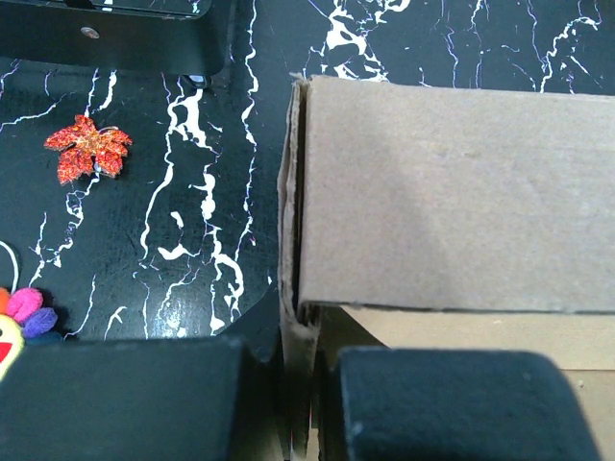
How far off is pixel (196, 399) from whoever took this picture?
about 34 mm

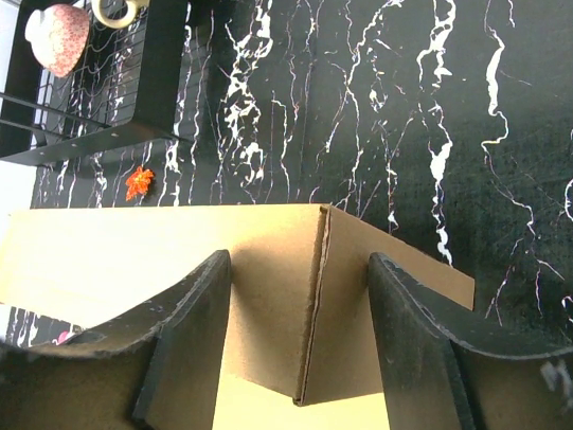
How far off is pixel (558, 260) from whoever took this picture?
about 237 mm

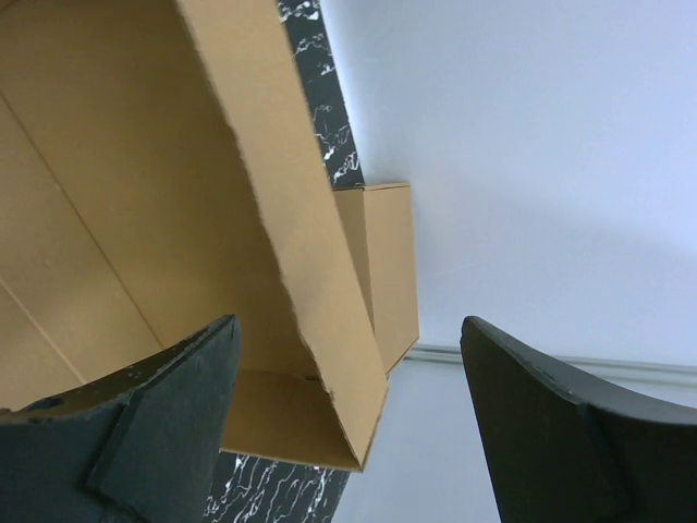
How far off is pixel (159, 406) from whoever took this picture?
about 86 mm

